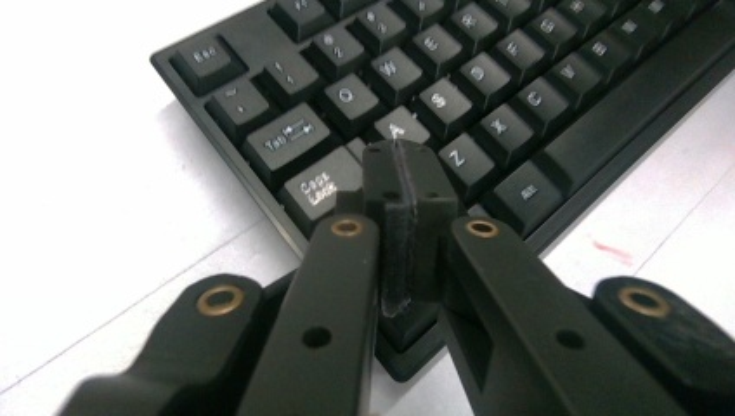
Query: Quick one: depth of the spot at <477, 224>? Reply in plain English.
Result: The camera is 7.4 centimeters from the spot at <477, 224>.
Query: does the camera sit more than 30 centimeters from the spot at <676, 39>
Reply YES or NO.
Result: NO.
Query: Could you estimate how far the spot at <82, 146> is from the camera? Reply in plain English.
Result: I'd say 12.7 centimeters.
